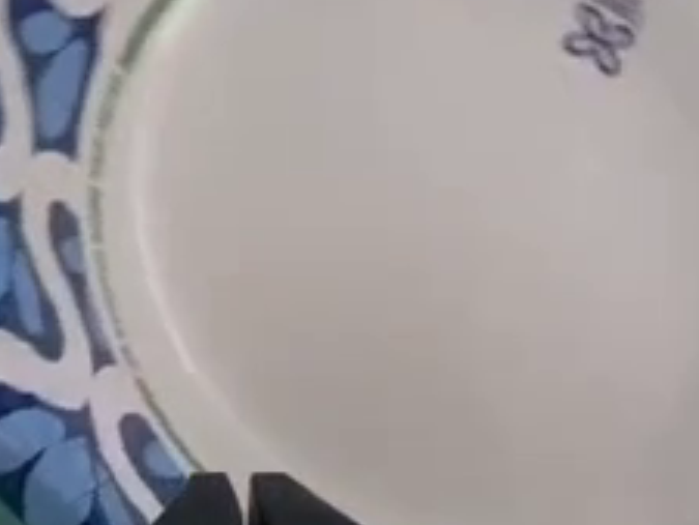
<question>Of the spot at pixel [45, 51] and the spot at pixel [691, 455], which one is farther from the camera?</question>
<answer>The spot at pixel [691, 455].</answer>
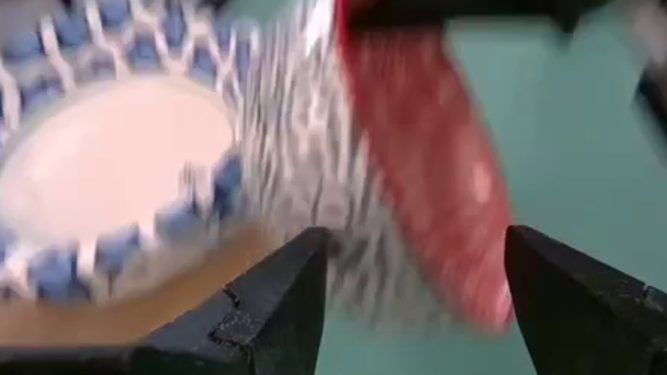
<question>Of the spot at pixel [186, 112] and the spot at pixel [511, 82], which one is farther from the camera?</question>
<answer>The spot at pixel [511, 82].</answer>
